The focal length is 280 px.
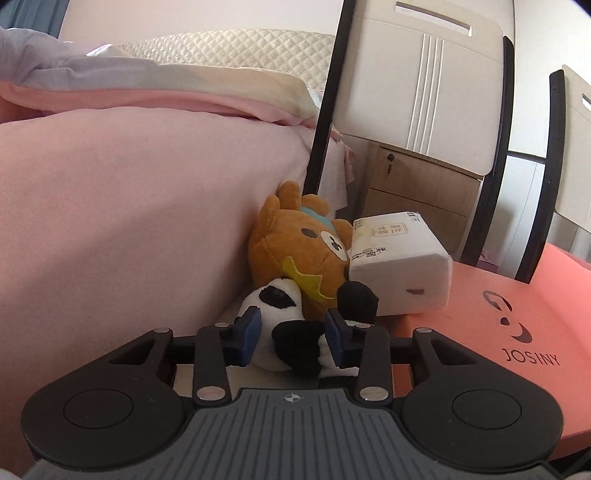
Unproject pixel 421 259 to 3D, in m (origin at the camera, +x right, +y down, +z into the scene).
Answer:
(0.103, 0.009, 0.203)

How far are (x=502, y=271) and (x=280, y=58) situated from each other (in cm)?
135.3

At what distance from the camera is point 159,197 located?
5.04 inches

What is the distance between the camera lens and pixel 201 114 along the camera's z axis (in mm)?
263

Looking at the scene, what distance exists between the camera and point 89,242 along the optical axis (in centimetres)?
8.6

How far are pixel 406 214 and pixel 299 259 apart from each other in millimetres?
167

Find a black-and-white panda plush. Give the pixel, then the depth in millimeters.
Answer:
[291, 347], 154 millimeters

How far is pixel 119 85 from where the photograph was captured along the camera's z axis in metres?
0.210

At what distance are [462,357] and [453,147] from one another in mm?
425

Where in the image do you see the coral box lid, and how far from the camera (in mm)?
[498,306], 267 mm

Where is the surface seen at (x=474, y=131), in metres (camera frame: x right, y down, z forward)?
(0.309, -0.197, 0.362)

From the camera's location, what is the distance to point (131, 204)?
0.111 m

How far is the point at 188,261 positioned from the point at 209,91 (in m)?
0.234

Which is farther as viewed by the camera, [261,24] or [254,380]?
[261,24]

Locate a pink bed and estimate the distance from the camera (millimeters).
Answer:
(111, 206), 100 millimeters

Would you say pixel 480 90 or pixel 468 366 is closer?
pixel 468 366

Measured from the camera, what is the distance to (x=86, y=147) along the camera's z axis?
9.8cm

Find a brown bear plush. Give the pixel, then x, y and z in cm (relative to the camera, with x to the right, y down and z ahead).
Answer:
(296, 247), at (0.4, 0.0, 21.2)

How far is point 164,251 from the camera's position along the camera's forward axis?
132 mm

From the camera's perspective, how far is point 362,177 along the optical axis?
1.059 m

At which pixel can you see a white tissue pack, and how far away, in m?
[398, 266], 0.209 m

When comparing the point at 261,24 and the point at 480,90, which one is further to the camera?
the point at 261,24
